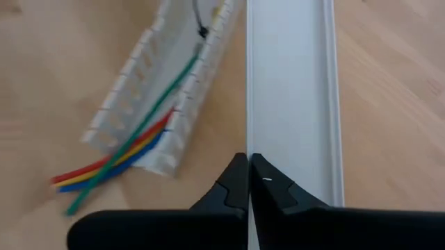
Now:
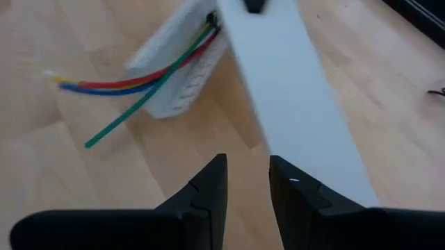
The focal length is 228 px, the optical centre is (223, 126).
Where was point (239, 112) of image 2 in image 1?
hidden
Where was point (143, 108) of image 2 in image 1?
[142, 171]
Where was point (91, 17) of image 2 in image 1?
[75, 53]
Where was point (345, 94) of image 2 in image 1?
[403, 115]
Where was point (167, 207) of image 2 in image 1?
on the gripper
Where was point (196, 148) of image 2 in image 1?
hidden
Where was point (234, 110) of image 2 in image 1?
hidden
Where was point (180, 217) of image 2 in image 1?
on the gripper
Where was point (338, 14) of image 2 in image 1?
out of view
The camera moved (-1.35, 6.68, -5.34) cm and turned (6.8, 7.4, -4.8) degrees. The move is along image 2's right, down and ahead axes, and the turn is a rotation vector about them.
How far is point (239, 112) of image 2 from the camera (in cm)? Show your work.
In image 1: hidden, so can't triangulate
Depth by eye: about 23.6 cm
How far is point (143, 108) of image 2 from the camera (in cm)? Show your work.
In image 1: (142, 171)
Lens distortion: small
Without the rotation = (142, 171) rotated by (-6.8, -7.4, 4.8) degrees = (99, 195)
Disparity in y = 195 - 108 = 87 px
Pixels from centre = 195 - 126 = 69 px
Depth = (focal length * move down - pixels from centre * move ahead) / disparity = (228 * 6.68 - 69 * (-5.34)) / 87 = (1523.04 - (-368.46)) / 87 = 1891.5 / 87 = 21.7 cm
